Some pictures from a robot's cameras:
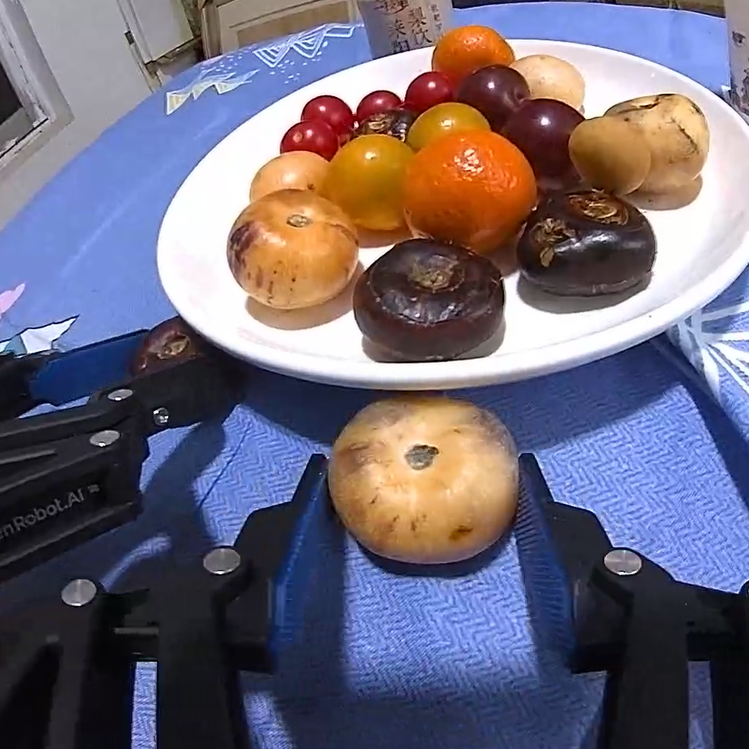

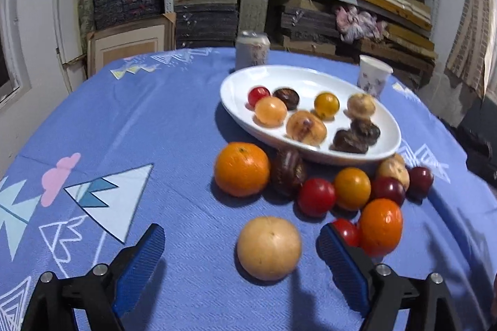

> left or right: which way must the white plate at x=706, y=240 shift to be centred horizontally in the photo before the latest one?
left
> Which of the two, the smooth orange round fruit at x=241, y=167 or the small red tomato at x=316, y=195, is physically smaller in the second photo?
the small red tomato
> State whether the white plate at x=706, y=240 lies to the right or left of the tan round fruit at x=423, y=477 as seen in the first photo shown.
right
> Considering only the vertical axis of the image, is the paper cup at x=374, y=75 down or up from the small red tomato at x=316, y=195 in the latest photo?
up
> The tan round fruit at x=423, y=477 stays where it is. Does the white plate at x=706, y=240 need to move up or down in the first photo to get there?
down
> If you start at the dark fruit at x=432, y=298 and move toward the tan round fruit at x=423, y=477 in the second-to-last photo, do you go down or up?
down
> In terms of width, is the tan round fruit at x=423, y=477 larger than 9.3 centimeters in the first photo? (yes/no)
no
